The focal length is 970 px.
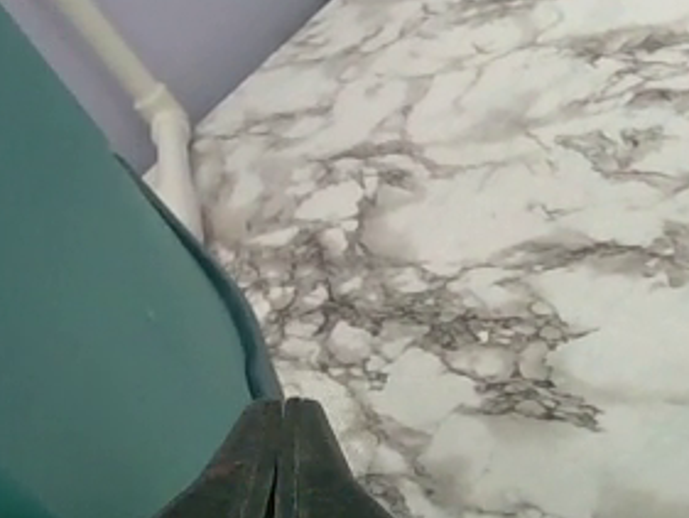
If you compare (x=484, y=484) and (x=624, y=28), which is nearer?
(x=484, y=484)

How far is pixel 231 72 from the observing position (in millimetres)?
949

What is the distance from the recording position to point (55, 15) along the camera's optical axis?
834mm

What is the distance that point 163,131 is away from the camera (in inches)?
32.23

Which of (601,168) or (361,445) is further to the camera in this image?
(601,168)

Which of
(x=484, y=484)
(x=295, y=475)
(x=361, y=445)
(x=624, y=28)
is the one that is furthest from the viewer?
(x=624, y=28)

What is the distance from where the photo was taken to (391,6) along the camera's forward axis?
845mm

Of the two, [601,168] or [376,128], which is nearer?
[601,168]

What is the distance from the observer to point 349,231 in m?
0.610

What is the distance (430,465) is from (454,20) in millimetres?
429

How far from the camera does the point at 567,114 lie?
0.583m

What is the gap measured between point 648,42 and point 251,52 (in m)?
0.468

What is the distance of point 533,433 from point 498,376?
0.042 metres

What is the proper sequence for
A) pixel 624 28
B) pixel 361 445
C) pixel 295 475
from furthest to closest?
pixel 624 28
pixel 361 445
pixel 295 475

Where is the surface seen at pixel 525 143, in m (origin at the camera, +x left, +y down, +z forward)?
(-0.108, -0.068, 0.580)

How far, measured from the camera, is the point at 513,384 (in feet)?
1.446

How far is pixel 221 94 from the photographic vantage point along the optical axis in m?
0.941

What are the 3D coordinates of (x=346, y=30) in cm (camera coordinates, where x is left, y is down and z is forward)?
(-0.2, -20.0, 85.6)

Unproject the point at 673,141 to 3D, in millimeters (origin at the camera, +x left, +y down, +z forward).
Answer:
(-173, -62, 512)

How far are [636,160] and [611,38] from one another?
137 mm

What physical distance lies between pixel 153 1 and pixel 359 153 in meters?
0.322

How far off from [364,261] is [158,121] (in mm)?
331

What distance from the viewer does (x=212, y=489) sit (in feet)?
0.339
